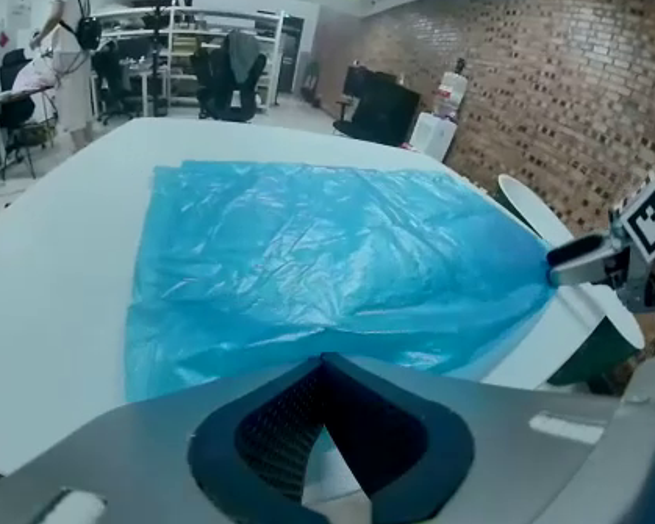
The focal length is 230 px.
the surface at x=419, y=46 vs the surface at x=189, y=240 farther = surface at x=419, y=46
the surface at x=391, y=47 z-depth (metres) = 2.64
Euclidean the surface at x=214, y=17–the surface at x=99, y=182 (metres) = 4.95
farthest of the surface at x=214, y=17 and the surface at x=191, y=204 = surface at x=214, y=17
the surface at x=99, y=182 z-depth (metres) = 0.19
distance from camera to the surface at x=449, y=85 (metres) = 1.65
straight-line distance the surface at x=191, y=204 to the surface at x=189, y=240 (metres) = 0.05
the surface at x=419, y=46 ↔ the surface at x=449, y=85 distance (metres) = 1.23
